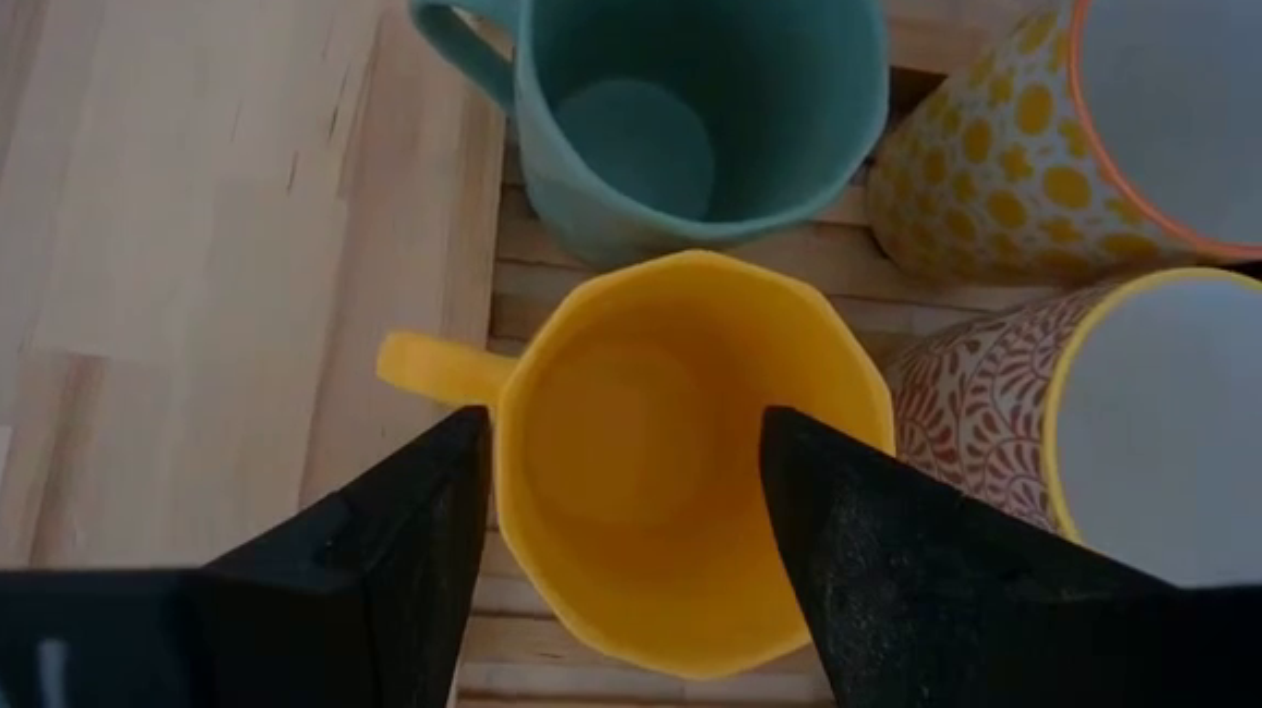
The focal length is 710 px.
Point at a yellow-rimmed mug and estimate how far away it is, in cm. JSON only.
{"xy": [692, 338], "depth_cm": 21.5}
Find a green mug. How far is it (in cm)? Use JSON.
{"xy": [692, 88], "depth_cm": 24.0}
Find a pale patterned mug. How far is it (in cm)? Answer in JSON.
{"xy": [1080, 410], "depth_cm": 15.9}
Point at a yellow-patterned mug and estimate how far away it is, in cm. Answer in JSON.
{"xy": [1071, 171], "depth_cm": 16.8}
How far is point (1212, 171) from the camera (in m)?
0.192
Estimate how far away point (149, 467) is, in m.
0.230
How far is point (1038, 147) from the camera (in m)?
0.174
